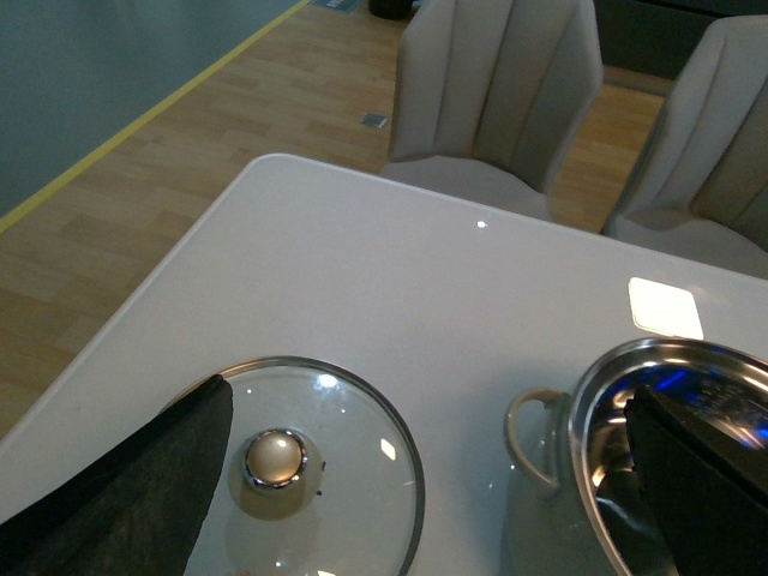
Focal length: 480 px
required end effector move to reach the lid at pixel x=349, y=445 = left by 3.8 cm, down by 26.0 cm, forward by 22.4 cm
